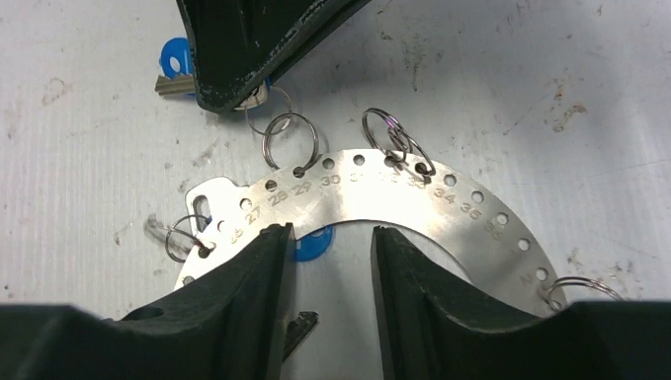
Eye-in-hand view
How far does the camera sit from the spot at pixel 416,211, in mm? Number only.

155

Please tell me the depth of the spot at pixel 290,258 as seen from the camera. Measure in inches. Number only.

5.8

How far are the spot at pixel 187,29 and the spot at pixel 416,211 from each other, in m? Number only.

0.101

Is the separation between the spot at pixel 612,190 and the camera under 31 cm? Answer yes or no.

Yes

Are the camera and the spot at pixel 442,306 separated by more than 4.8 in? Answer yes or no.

No

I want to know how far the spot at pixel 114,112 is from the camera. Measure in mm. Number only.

177

